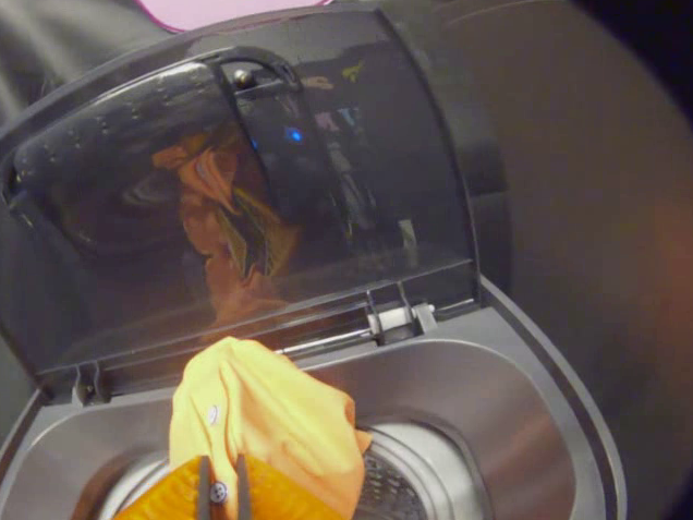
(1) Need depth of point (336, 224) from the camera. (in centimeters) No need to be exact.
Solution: Around 20 cm
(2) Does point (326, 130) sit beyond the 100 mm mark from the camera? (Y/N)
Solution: Y
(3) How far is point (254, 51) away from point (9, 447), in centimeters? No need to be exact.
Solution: Around 35 cm
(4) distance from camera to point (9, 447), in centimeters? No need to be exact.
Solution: Around 14 cm
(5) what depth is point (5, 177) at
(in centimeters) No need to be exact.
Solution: Around 14 cm
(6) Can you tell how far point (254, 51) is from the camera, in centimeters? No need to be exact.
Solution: Around 16 cm
